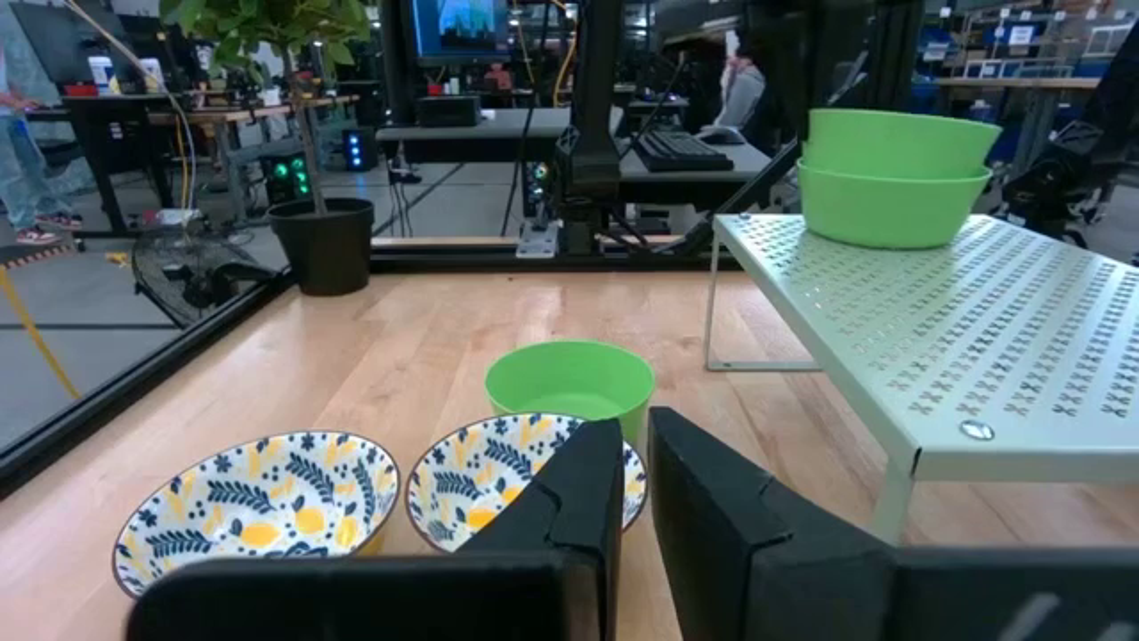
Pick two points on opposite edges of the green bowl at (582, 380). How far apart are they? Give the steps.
Actual span ~ 12.3 cm
Edges: (492, 365), (648, 400)
Apparent span = sqrt((648 - 492)**2 + (400 - 365)**2) = 160 px
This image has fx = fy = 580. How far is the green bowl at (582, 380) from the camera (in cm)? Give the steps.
Depth = focal length * actual span / apparent span = 580 * 12.3 / 160 = 44.6 cm
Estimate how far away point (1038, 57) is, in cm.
386.7
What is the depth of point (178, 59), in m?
3.48
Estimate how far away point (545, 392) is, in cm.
46.1
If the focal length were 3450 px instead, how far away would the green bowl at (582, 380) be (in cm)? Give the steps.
Depth = focal length * actual span / apparent span = 3450 * 12.3 / 160 = 265.2 cm
